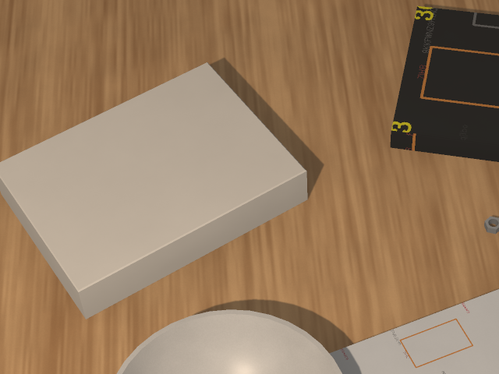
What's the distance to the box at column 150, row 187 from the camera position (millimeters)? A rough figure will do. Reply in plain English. 783 mm, roughly.
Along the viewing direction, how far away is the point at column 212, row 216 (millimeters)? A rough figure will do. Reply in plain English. That's 766 mm.
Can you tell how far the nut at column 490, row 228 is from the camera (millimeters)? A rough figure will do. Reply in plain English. The nut at column 490, row 228 sits about 780 mm away.
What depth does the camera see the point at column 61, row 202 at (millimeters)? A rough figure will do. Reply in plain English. About 779 mm from the camera.
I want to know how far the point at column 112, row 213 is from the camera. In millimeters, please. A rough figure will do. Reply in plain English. 771 mm.
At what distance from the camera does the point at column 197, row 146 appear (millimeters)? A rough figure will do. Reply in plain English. 804 mm.
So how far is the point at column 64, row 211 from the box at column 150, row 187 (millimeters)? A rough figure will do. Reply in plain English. Just about 56 mm.
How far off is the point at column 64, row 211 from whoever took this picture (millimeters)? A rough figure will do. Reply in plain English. Maybe 774 mm.
